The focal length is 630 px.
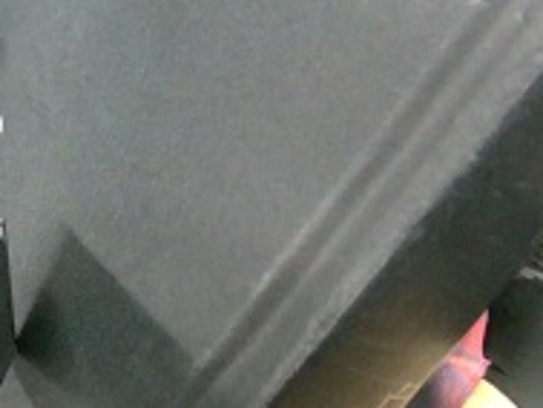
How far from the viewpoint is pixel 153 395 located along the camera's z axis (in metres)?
0.067

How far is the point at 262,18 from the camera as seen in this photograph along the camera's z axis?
7.2 centimetres

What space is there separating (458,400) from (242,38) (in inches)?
4.26

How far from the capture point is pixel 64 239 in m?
0.084

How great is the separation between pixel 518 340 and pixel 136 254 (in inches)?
1.87

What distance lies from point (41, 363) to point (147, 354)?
0.021m

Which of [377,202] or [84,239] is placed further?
[84,239]

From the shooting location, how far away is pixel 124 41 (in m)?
0.086

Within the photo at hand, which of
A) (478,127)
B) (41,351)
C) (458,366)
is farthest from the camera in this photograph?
(458,366)

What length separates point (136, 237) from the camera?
75 mm

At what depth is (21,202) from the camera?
0.092 metres

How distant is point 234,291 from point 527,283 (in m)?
0.035

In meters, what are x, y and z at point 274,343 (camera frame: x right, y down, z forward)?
(0.000, 0.013, 0.060)

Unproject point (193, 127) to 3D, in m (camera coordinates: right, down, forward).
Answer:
(-0.009, -0.009, 0.074)

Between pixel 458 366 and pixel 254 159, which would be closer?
pixel 254 159

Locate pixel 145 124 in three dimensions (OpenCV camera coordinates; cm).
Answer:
(-1.6, -1.0, 7.9)

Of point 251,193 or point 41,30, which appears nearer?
point 251,193

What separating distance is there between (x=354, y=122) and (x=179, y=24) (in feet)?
0.104

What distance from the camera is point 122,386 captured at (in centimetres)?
7.0

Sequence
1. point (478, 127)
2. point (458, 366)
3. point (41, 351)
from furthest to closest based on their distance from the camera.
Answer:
1. point (458, 366)
2. point (41, 351)
3. point (478, 127)

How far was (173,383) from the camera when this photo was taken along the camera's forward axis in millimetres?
66

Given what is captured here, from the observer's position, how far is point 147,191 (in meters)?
0.076

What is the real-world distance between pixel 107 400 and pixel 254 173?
1.25 inches
